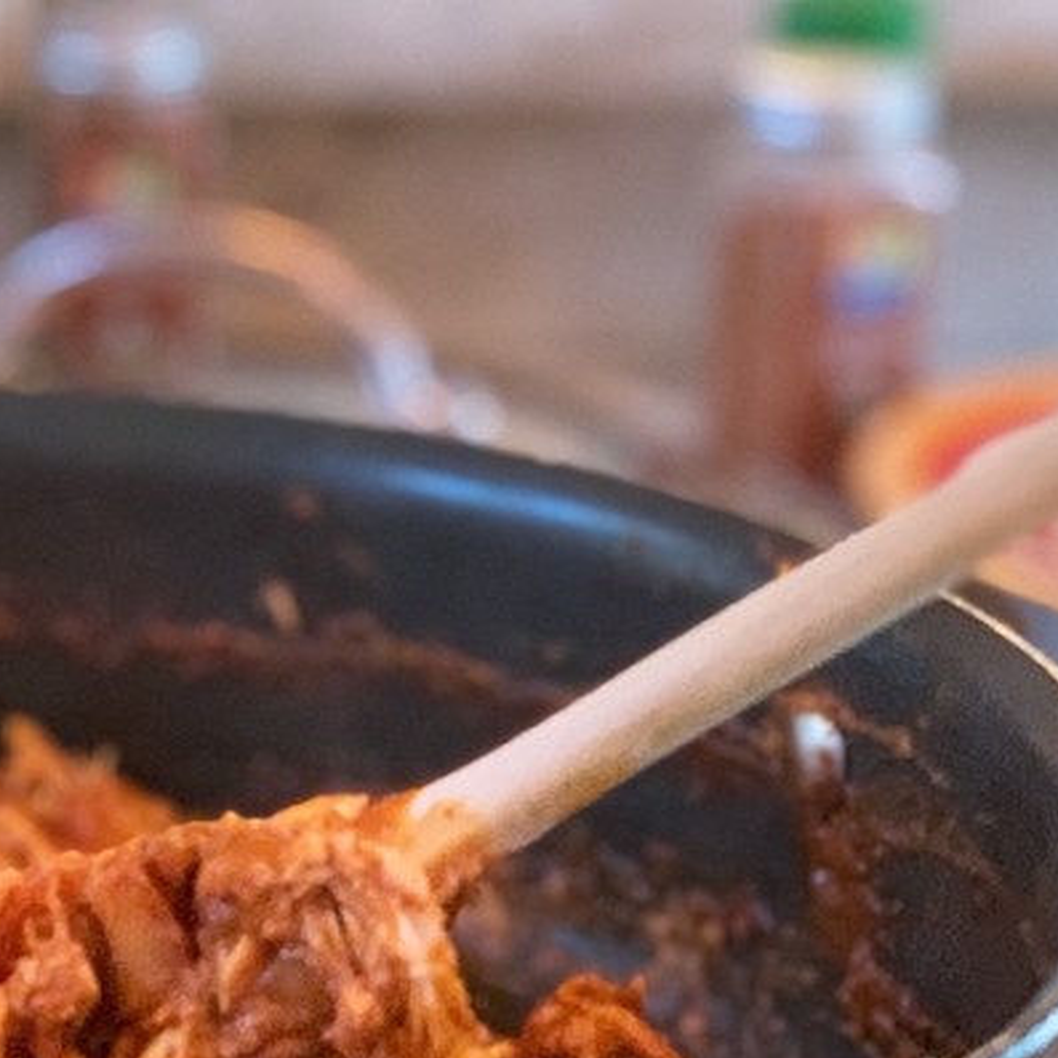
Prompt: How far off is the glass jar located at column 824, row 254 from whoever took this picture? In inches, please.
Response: about 39.3 inches

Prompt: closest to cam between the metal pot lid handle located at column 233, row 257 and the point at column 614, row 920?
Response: the point at column 614, row 920

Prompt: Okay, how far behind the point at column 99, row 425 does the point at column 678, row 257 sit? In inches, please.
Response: about 17.9 inches

